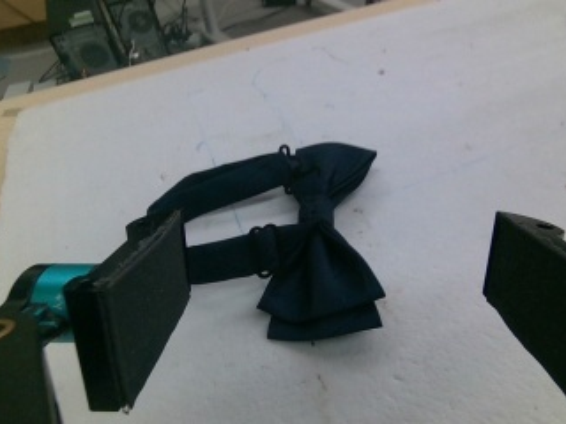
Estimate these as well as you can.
<question>For the surface at (416, 122) and the surface at (322, 276), how much farther from the camera is the first (centimetres)?</question>
<answer>8.5 centimeters</answer>
<question>Between the surface at (416, 122) and the surface at (236, 382), what's the distance (centimetres)?</question>
<answer>18.7 centimeters</answer>
<question>Pick the farther one: the surface at (236, 382) or the surface at (520, 34).</question>
<answer>the surface at (520, 34)</answer>
<question>If I'm looking through this camera, how far away is the surface at (354, 333) (centimetres)?</question>
<answer>15.6 centimeters</answer>
<question>In three-dimensional space, how far apart are the surface at (338, 138) and the surface at (354, 333) (centimetres)?</question>
<answer>12.7 centimeters</answer>
